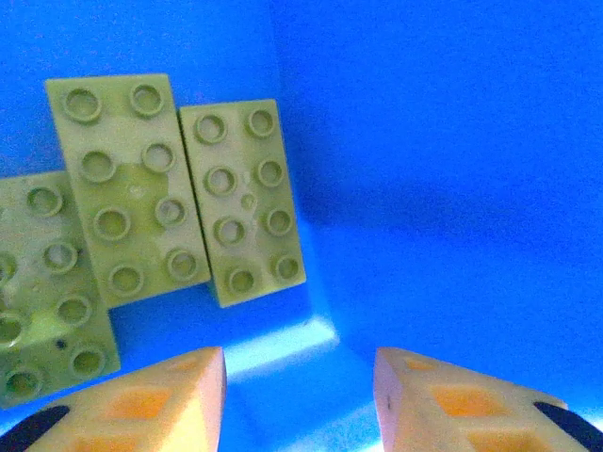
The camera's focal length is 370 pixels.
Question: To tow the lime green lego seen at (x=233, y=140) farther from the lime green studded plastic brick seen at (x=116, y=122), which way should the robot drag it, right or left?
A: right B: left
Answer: A: right

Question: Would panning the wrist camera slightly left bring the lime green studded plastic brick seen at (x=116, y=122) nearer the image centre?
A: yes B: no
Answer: A: yes

